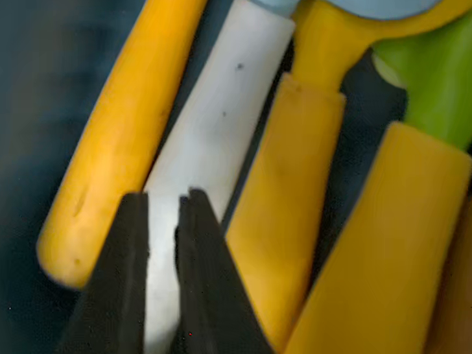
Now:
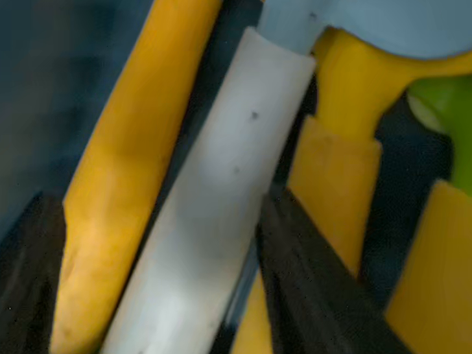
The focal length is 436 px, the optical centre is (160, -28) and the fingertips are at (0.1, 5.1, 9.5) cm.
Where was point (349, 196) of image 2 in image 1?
[318, 135]
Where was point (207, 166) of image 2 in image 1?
[200, 111]
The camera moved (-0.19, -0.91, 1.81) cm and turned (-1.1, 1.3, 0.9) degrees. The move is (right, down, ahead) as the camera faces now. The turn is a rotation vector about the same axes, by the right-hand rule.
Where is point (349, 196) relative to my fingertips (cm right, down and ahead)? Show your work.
In image 1: (318, 135)
Lens distortion: small
With the camera's turn undone = (318, 135) rotated by (1.1, -1.3, -0.9) degrees = (308, 122)
Shift in y = 122 - 196 = -74 px
Pixels from centre = 122 - (-28) = 150 px
Depth = (focal length * move down - pixels from centre * move ahead) / shift = (436 * (-0.91) - 150 * 1.81) / (-74) = (-396.76 - 271.5) / (-74) = -668.26 / (-74) = 9.0 cm
Right of the camera ≈ 3.9 cm
Down from the camera ≈ 4.3 cm
Offset = (right, down, depth) - fingertips = (3.9, 4.3, 9.0) - (0.1, 5.1, 9.5) = (3.8, -0.8, -0.5) cm
Is that point where the fingertips would close? maybe
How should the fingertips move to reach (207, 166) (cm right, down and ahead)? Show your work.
In image 1: (200, 111)
Lens distortion: small
With the camera's turn undone = (200, 111) rotated by (1.1, -1.3, -0.9) degrees = (192, 101)
Shift in y = 101 - 166 = -65 px
Pixels from centre = 101 - (-28) = 129 px
Depth = (focal length * move down - pixels from centre * move ahead) / shift = (436 * (-0.91) - 129 * 1.81) / (-65) = (-396.76 - 233.49) / (-65) = -630.25 / (-65) = 9.7 cm
Right of the camera ≈ 1.0 cm
Down from the camera ≈ 4.0 cm
Offset = (right, down, depth) - fingertips = (1.0, 4.0, 9.7) - (0.1, 5.1, 9.5) = (0.9, -1.1, 0.2) cm
Is that point where the fingertips would close? maybe
